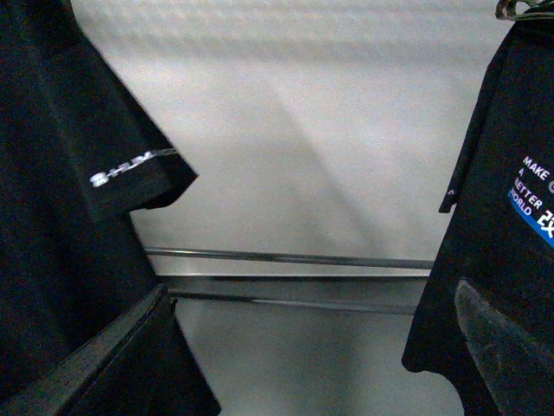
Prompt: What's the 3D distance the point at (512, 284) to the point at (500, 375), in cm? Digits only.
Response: 58.5

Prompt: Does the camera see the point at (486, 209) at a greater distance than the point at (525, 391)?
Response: Yes

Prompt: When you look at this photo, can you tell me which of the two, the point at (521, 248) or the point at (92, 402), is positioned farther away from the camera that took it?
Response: point at (521, 248)

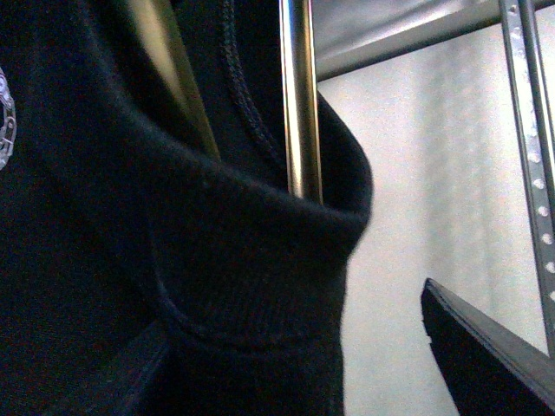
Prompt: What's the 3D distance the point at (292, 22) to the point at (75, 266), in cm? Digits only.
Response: 10.0

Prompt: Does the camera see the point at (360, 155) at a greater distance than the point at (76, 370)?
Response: No

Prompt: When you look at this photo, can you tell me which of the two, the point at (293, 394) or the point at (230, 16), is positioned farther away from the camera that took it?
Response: point at (230, 16)

